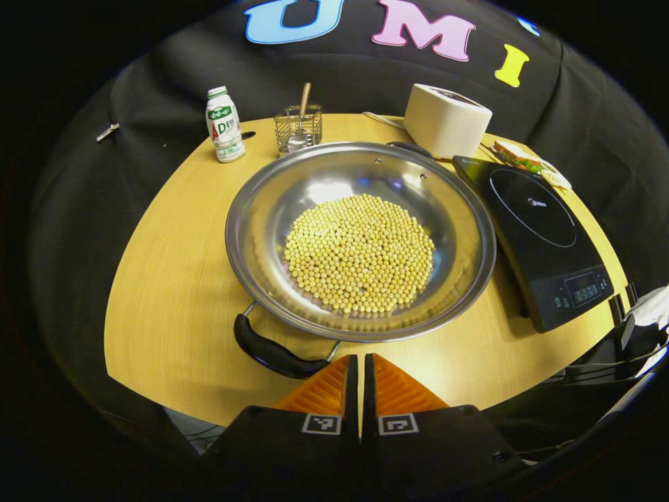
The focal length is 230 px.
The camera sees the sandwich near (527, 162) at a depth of 37.2 centimeters.
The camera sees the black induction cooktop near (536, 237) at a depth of 21.7 centimeters.
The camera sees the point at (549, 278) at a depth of 17.9 centimeters.
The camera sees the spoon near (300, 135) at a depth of 36.6 centimeters.
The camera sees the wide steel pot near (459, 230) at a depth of 22.9 centimeters.
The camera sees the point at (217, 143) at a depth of 35.5 centimeters.
